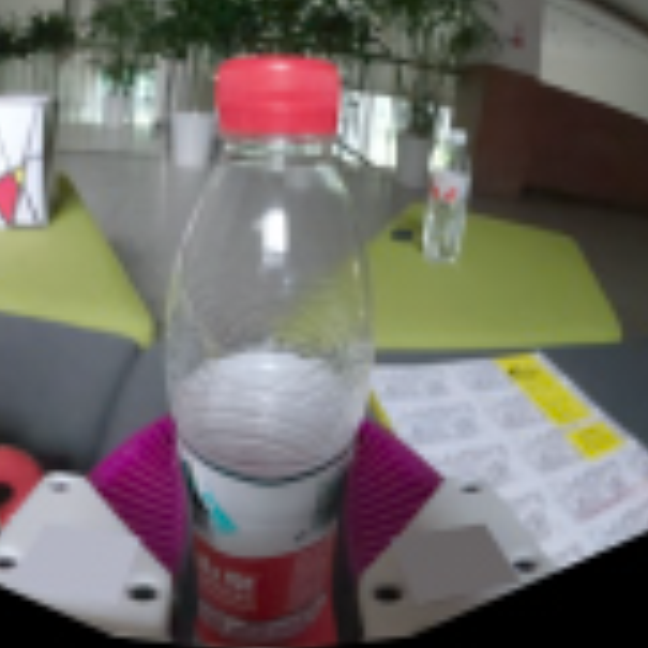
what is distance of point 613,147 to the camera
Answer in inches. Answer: Somewhere near 175.2 in.
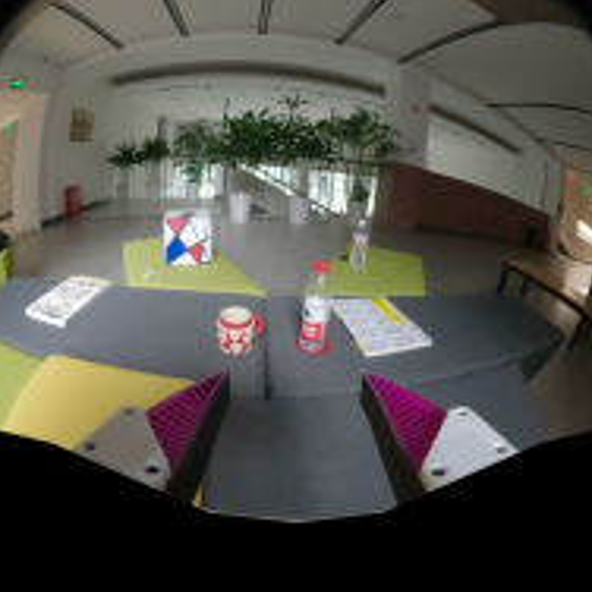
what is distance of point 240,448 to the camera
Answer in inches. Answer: Somewhere near 16.6 in.
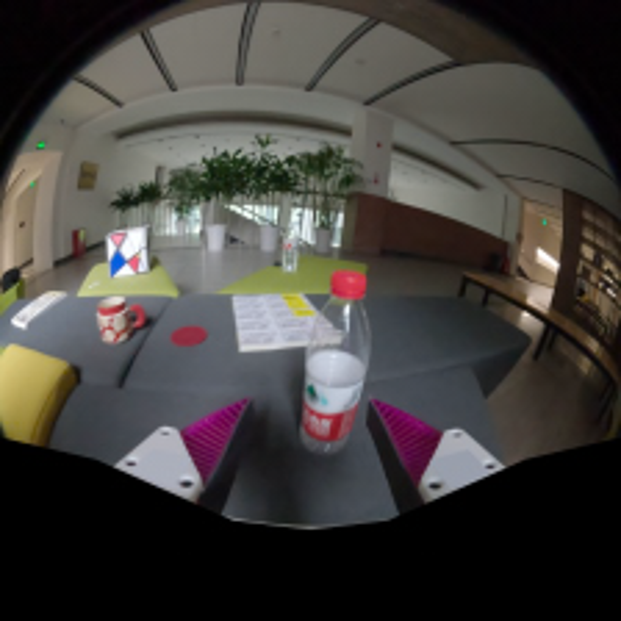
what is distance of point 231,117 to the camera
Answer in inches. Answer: Somewhere near 163.7 in.
